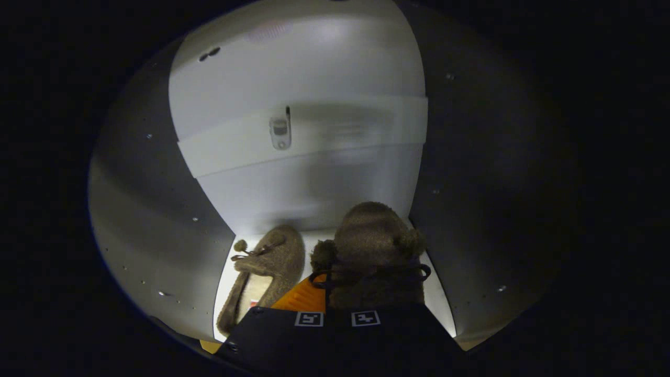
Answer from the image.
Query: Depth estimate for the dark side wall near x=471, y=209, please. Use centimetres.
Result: 12.7cm
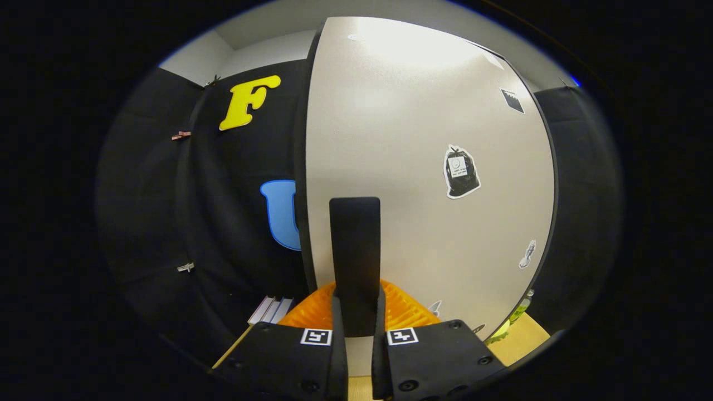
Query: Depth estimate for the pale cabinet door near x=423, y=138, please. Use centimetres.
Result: 14.2cm
